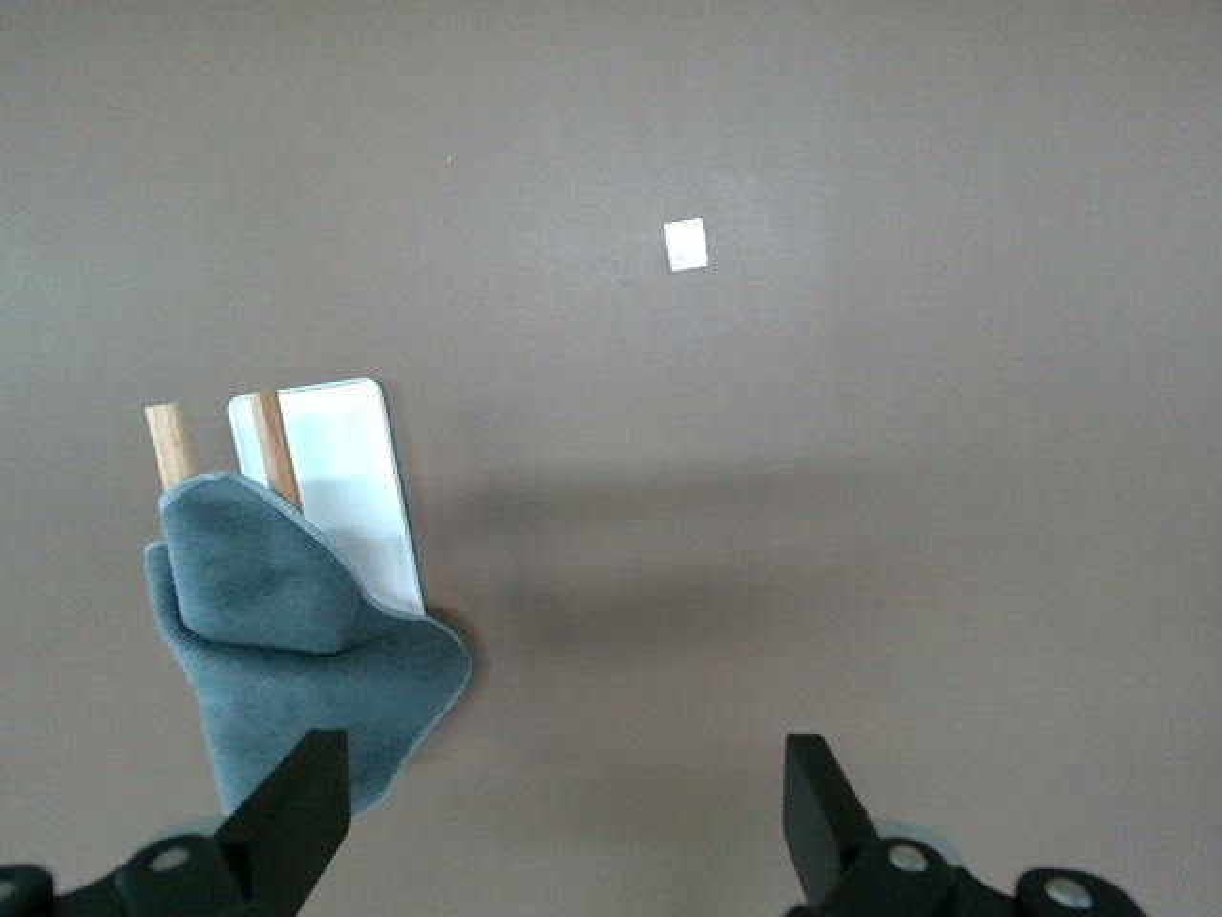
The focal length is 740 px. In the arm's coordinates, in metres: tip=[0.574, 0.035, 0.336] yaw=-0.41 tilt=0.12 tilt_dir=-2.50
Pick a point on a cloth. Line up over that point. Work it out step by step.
Cloth: pixel (287, 650)
Spot straight below the gripper: (631, 462)
Offset right in the image ≈ -0.184 m
Offset up in the image ≈ -0.080 m
Image right, in the arm's axes = (cos(yaw), sin(yaw)) = (cos(-0.41), sin(-0.41)) = (0.917, -0.399)
Image up, in the arm's axes = (-sin(yaw), cos(yaw)) = (0.399, 0.917)
Move = offset right × image right + offset up × image up = -0.184 × (0.917, -0.399) + (-0.080) × (0.399, 0.917) = (-0.201, 0.000) m
Target = tip + move = (0.574, 0.035) + (-0.201, 0.000) = (0.373, 0.035) m
Distance to move = √((-0.201)² + 0.000²) = 0.201 m
Lined up already (within 0.02 m)? 0.201 ≥ 0.02, so no
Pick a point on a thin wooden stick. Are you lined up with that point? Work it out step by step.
Thin wooden stick: pixel (270, 421)
Spot straight below the gripper: (631, 462)
Offset right in the image ≈ -0.191 m
Offset up in the image ≈ 0.043 m
Image right, in the arm's axes = (cos(yaw), sin(yaw)) = (cos(-0.41), sin(-0.41)) = (0.917, -0.399)
Image up, in the arm's axes = (-sin(yaw), cos(yaw)) = (0.399, 0.917)
Move = offset right × image right + offset up × image up = -0.191 × (0.917, -0.399) + 0.043 × (0.399, 0.917) = (-0.158, 0.116) m
Target = tip + move = (0.574, 0.035) + (-0.158, 0.116) = (0.416, 0.151) m
Distance to move = √((-0.158)² + 0.116²) = 0.196 m
Lined up (within 0.02 m)? 0.196 ≥ 0.02, so no
